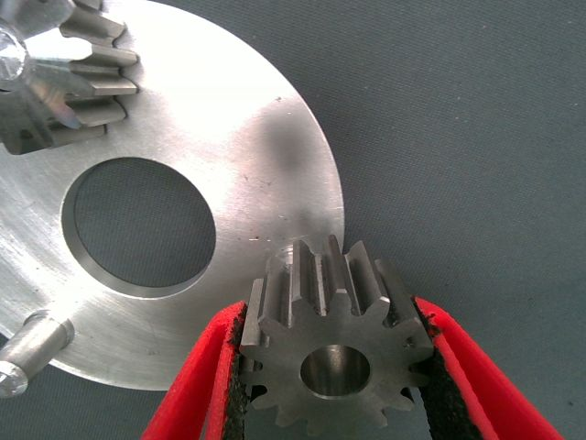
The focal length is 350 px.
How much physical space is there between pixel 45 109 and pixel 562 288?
0.580 feet

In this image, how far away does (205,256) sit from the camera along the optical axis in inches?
4.86

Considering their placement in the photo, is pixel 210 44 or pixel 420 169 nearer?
pixel 210 44

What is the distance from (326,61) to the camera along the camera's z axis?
10.3cm

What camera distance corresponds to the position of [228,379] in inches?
2.69

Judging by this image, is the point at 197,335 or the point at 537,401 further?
the point at 537,401

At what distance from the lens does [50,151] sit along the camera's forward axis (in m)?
0.103

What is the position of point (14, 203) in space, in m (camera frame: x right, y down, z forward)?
(-0.087, -0.007, 0.108)

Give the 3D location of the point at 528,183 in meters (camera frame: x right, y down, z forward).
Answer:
(0.080, -0.015, 0.121)

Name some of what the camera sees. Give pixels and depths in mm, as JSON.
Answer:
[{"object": "carrier pin", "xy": [40, 345], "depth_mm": 113}]

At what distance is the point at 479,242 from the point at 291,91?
86 millimetres

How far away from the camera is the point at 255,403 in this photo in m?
0.081

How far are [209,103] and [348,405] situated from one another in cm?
8.6

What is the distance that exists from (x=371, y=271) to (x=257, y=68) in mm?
63

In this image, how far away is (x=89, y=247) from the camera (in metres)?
0.121

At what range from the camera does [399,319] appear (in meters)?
0.074

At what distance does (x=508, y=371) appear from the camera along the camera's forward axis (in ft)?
0.497

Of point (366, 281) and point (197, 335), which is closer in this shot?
point (366, 281)
